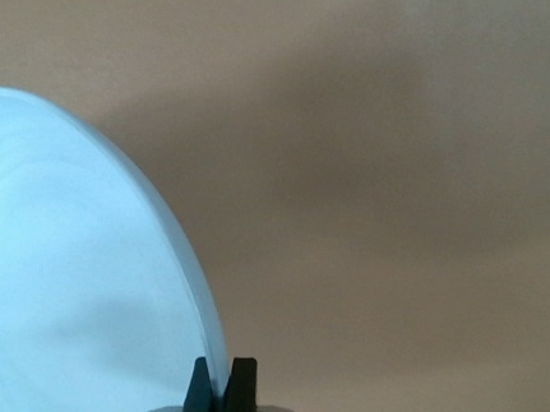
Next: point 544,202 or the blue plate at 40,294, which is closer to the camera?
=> the blue plate at 40,294
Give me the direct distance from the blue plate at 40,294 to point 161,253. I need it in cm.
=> about 7.4 cm
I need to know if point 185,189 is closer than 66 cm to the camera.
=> yes
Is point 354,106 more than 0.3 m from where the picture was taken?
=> yes
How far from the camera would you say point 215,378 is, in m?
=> about 0.141 m
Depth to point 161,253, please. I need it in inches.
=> about 7.0 in
